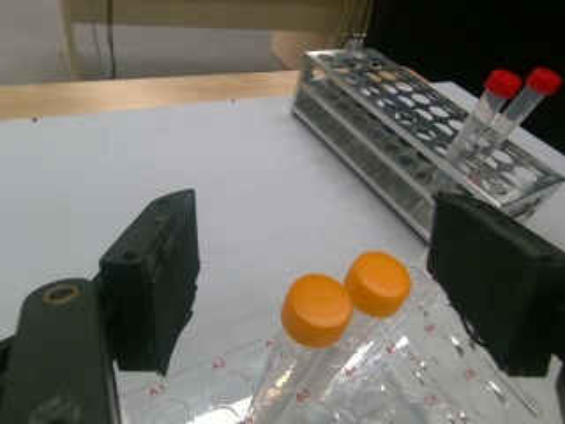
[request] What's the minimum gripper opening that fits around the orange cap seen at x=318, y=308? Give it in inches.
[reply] Somewhere near 0.8 in.
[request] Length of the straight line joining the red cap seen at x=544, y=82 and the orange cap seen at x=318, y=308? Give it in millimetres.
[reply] 287 mm
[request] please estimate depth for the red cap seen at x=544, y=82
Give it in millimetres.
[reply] I'd say 287 mm.
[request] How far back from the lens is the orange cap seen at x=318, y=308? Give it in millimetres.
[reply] About 115 mm from the camera.
